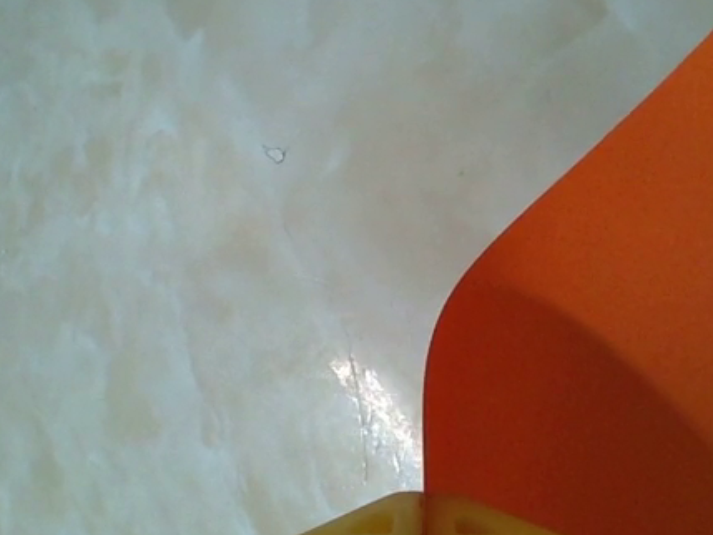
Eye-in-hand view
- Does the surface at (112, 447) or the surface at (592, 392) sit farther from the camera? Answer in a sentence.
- The surface at (112, 447) is farther.
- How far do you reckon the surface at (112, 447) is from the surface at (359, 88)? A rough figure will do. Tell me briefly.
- approx 0.11 m
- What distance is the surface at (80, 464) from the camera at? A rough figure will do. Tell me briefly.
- 0.18 m from the camera.
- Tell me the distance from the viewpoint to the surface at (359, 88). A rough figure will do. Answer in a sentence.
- I'd say 0.14 m.
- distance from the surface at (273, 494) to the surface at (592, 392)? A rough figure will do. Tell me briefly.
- roughly 0.08 m
